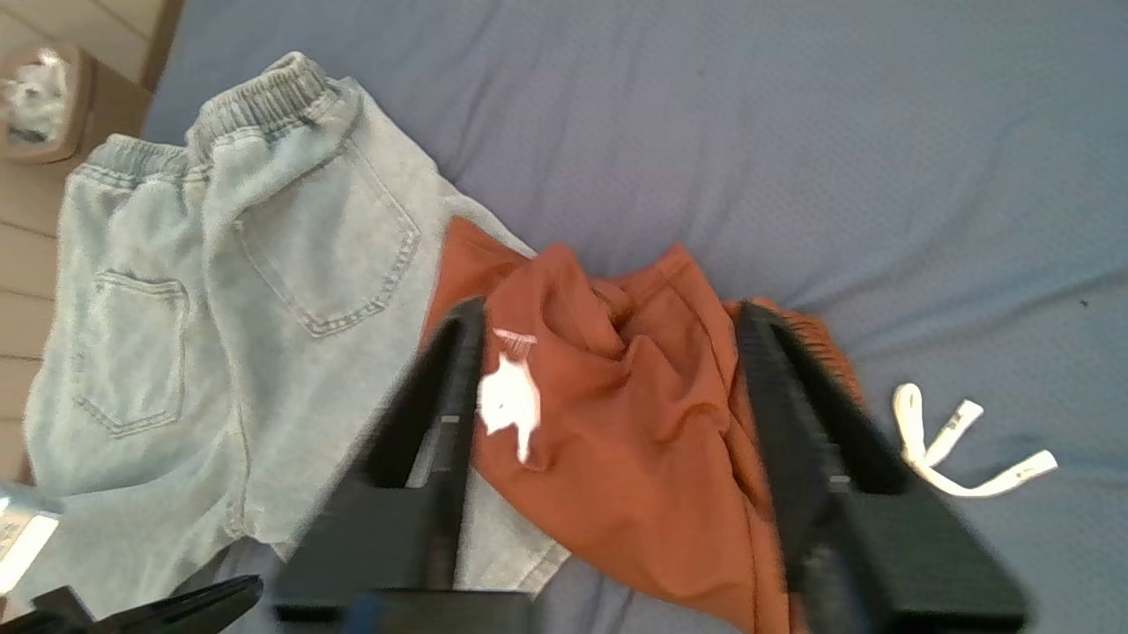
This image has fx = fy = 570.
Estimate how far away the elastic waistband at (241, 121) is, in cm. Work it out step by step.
Real size ≈ 13.4 cm
Endpoints: (190, 151), (324, 73)
Apparent size = √((324 - 190)² + (151 - 73)²) = 155 px
Depth = focal length · real size / apparent size = 570 · 13.4 / 155 = 49.3 cm
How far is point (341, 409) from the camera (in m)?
0.451
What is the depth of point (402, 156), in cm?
50.7
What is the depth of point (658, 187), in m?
0.486
